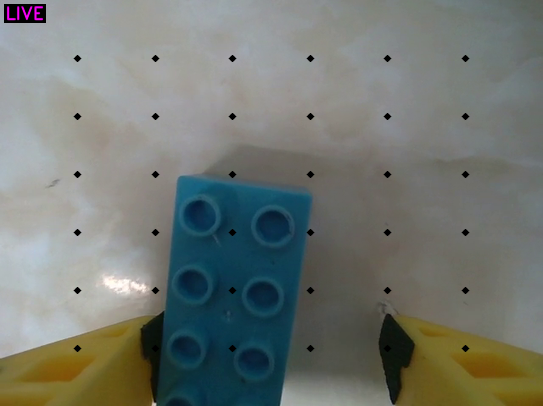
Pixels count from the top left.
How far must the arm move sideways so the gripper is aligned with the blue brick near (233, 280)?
left: 9mm
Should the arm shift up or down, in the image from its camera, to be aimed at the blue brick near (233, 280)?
up
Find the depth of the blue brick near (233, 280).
77mm
